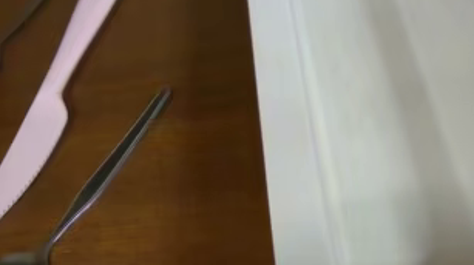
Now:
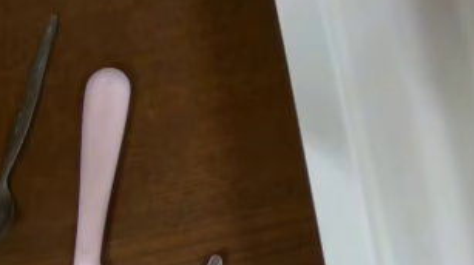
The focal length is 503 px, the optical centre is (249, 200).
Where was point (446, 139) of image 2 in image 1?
[366, 21]
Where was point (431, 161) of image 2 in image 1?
[353, 33]
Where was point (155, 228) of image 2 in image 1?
[117, 76]
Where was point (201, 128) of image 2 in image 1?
[172, 15]
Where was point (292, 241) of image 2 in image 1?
[233, 84]
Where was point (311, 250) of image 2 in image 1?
[248, 89]
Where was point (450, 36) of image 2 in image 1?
out of view
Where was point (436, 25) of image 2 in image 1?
out of view
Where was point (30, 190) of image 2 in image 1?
[18, 52]
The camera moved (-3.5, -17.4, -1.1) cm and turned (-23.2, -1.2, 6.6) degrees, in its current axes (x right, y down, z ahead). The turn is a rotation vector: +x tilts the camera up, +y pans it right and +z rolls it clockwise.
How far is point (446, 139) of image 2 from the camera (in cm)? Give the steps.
Same point in image 1: (366, 21)
Lens distortion: small
Corrected for the turn = (366, 21) rotated by (23.2, 1.2, -6.6) degrees = (371, -286)
Shift in y = -286 − 139 = -425 px
Pixels from centre = -286 − 200 = -486 px
Depth = (focal length × move down − pixels from centre × move ahead) / shift = (503 × (-17.4) − (-486) × (-1.1)) / (-425) = (-8752.2 − 534.6) / (-425) = -9286.8 / (-425) = 21.9 cm
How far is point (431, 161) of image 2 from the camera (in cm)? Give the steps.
Same point in image 1: (353, 33)
Lens distortion: small
Corrected for the turn = (353, 33) rotated by (23.2, 1.2, -6.6) degrees = (355, -264)
Shift in y = -264 − 161 = -425 px
Pixels from centre = -264 − 200 = -464 px
Depth = (focal length × move down − pixels from centre × move ahead) / shift = (503 × (-17.4) − (-464) × (-1.1)) / (-425) = (-8752.2 − 510.4) / (-425) = -9262.6 / (-425) = 21.8 cm
